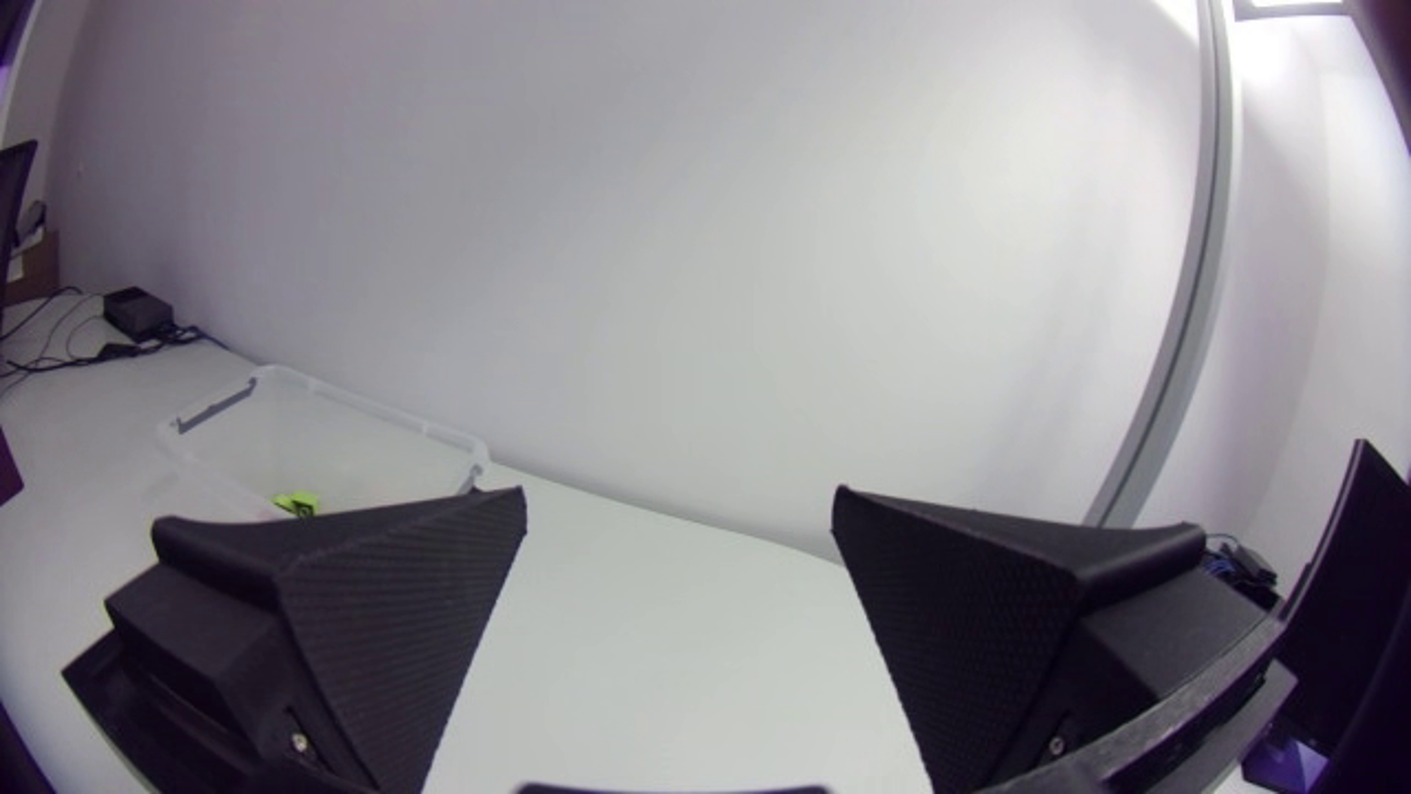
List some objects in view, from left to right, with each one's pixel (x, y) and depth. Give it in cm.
clear plastic bin: [276, 431], 40.3 cm
yellow-green object: [300, 503], 39.7 cm

